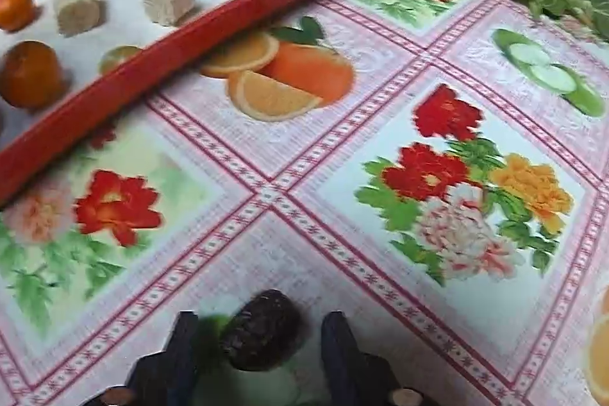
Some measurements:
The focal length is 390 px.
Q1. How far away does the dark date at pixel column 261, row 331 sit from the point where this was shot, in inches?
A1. about 4.6 inches

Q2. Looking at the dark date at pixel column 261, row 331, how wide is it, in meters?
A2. about 0.029 meters

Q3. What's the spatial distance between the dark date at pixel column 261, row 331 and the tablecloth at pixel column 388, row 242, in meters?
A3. about 0.058 meters

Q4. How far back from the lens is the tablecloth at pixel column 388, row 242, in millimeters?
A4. about 139 millimeters

